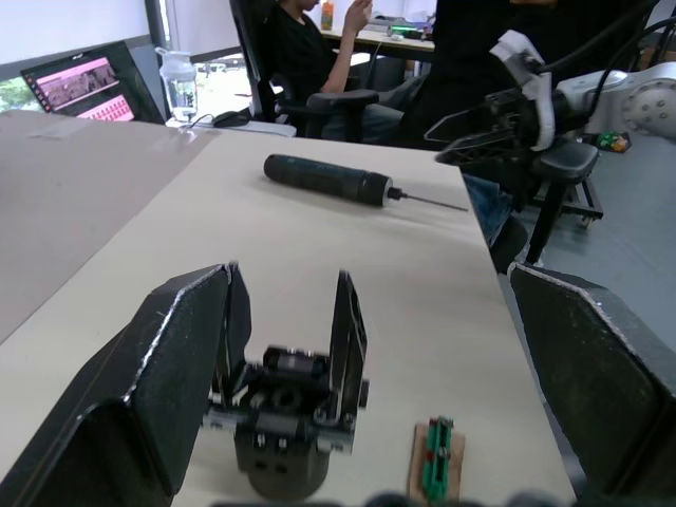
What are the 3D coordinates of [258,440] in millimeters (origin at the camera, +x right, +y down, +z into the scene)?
(-36, 85, 186)

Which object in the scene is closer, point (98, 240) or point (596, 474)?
point (596, 474)

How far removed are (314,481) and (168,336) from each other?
0.608 feet

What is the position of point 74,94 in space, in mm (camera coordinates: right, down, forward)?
(-553, -330, 868)

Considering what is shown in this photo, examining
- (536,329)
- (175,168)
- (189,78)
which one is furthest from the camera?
(189,78)

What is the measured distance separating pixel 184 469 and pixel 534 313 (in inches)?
2.96

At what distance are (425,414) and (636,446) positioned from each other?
8.88 inches

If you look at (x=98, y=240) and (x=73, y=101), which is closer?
(x=98, y=240)

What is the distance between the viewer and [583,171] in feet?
2.567

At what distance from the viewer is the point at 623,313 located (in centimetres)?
6.9

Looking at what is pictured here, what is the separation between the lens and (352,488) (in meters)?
0.231

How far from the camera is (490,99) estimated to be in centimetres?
40.8

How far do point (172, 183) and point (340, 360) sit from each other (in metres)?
0.434

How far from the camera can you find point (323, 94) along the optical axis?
107.3 centimetres

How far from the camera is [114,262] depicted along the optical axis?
0.389 m

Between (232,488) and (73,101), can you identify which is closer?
(232,488)

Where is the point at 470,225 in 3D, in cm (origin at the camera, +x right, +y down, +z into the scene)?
(15.7, -3.1, 49.2)

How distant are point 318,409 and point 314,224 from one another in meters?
0.286

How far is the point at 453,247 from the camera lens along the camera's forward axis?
0.448m

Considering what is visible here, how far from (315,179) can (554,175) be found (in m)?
0.513

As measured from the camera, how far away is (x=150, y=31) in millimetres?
1342

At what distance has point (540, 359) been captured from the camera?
0.281 ft

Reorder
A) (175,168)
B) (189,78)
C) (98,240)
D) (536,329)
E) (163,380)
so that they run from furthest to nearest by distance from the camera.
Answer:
(189,78) → (175,168) → (98,240) → (536,329) → (163,380)
